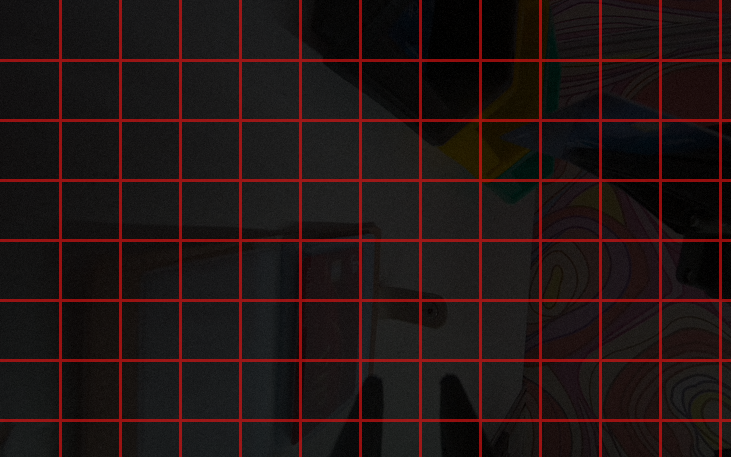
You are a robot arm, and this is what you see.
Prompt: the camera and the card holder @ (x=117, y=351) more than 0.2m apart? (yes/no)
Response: no

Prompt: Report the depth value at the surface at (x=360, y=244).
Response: approx. 0.218m

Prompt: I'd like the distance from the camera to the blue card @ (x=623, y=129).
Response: approx. 0.128m

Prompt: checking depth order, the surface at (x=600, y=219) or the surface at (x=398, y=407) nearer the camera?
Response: the surface at (x=398, y=407)

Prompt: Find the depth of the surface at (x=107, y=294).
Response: approx. 0.117m

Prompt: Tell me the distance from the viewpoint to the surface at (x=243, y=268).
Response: approx. 0.156m

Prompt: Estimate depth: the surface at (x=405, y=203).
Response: approx. 0.274m

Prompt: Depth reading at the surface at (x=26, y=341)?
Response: approx. 0.113m

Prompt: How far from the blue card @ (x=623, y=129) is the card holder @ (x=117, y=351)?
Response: approx. 0.194m

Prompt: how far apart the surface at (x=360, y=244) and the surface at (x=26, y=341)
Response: approx. 0.140m

